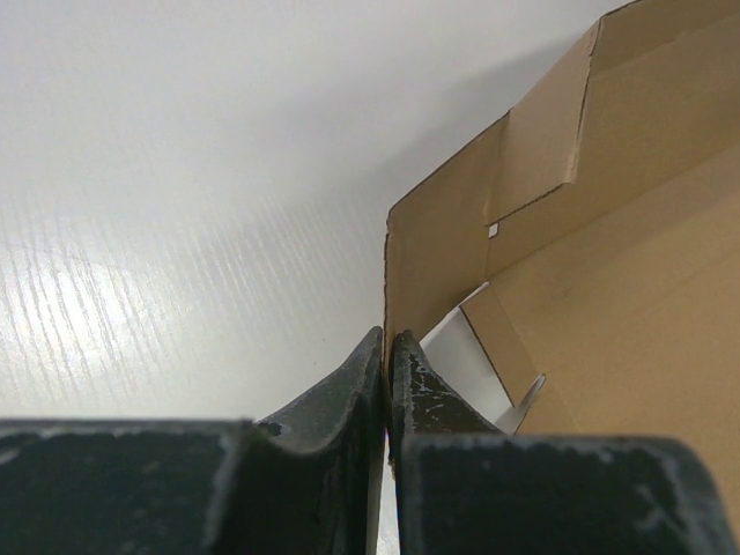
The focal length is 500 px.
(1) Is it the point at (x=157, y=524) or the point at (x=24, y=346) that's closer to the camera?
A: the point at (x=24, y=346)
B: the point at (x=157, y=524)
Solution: B: the point at (x=157, y=524)
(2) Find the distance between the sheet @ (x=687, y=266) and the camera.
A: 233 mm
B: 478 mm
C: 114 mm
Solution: A: 233 mm
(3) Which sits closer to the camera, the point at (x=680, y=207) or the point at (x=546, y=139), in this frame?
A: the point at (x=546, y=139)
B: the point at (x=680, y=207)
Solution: A: the point at (x=546, y=139)
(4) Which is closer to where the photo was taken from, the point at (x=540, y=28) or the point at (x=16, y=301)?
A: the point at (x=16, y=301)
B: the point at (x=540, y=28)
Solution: A: the point at (x=16, y=301)
